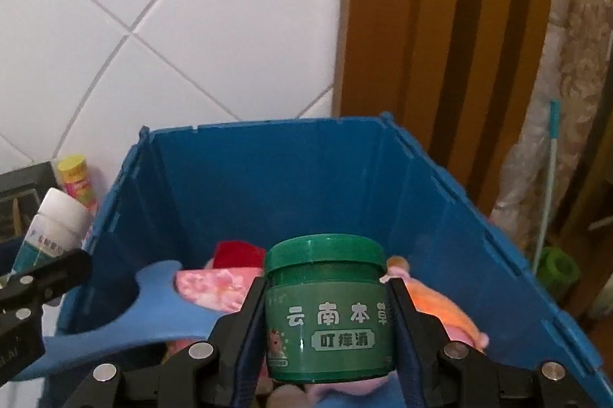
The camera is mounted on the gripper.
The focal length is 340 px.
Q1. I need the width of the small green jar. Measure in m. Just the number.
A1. 0.038

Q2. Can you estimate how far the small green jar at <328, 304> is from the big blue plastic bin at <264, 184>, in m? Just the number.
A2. 0.486

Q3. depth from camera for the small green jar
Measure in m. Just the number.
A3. 0.090

